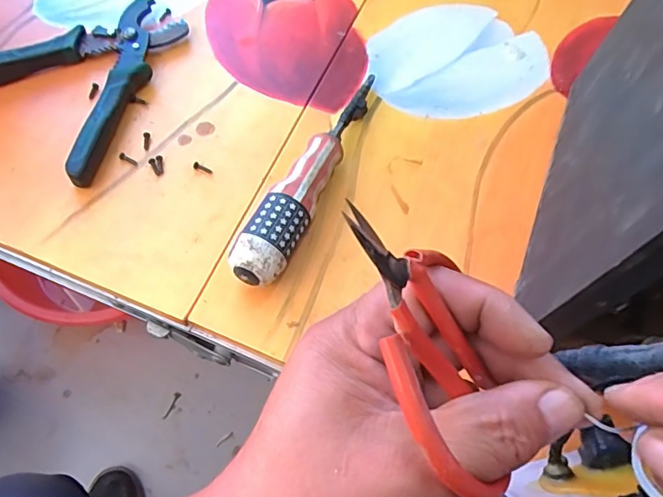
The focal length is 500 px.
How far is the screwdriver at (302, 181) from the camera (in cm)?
31.2
